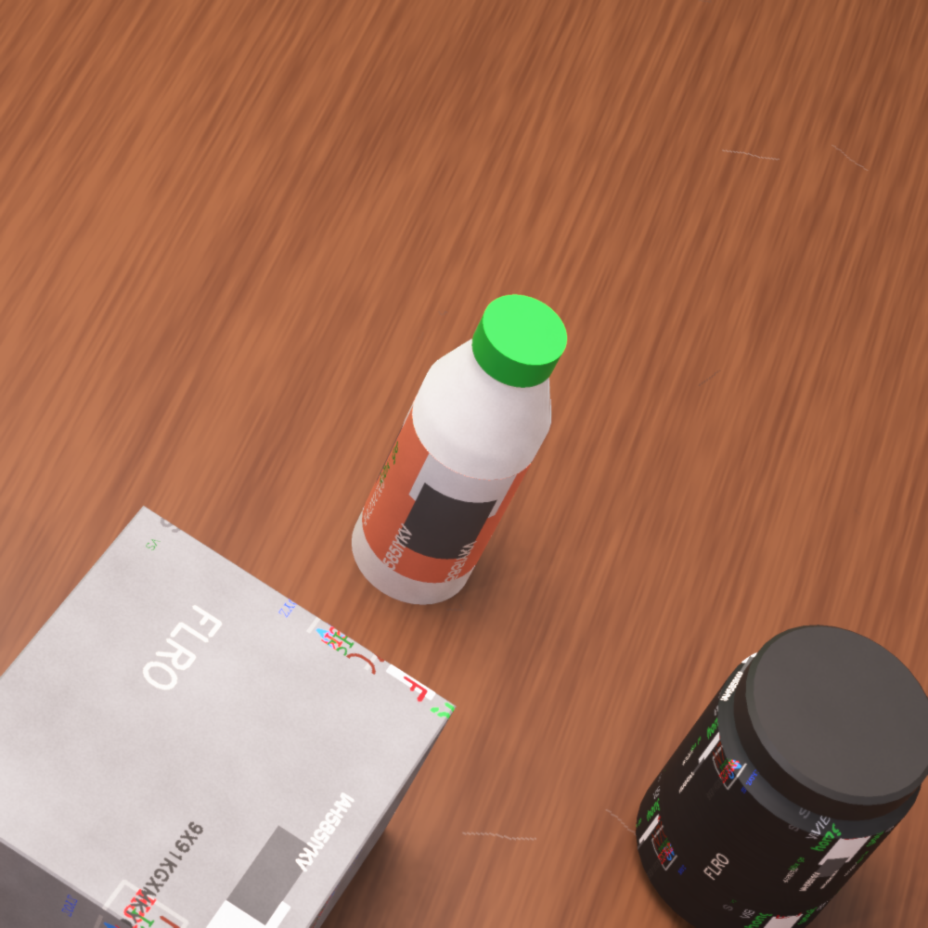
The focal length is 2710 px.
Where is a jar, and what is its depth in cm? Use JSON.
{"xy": [786, 781], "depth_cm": 88.7}
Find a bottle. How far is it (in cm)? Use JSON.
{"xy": [460, 455], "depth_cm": 93.8}
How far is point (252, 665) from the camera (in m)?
0.869
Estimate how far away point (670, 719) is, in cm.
101.3
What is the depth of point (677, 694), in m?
1.021
